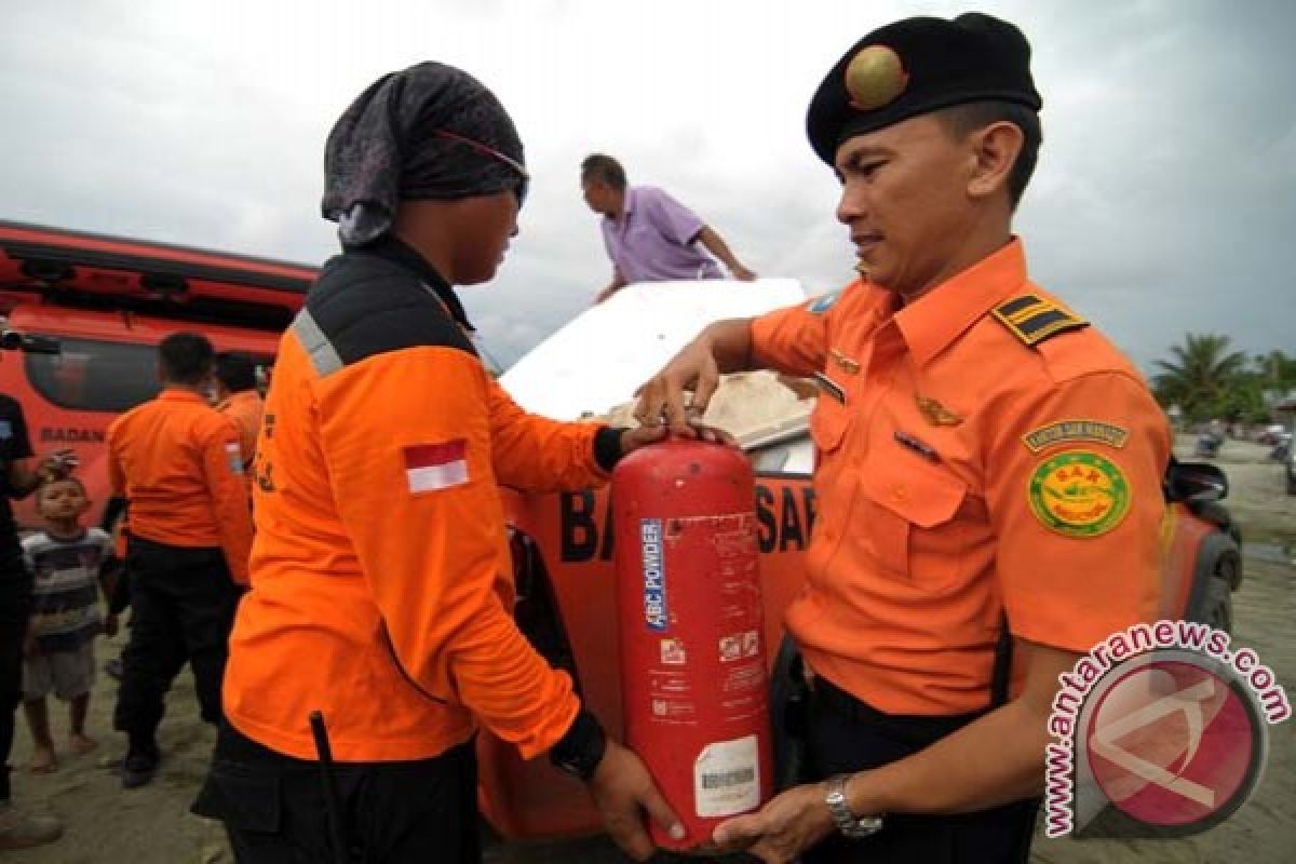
[request] What distance separates point (679,637) from the camera (millimetres)? Just the number.
[reply] 1210
[request] What distance separates point (968,610) from the camera (millimetres)? Just the number.
[reply] 1052
[request] What distance separates the orange jacket near (391,534) from the camera (millimetres)? Just the number.
[reply] 1011
[request] What distance separates the orange uniform sleeve near (436,537) from the camera (millimetres)? Just the number.
[reply] 1012
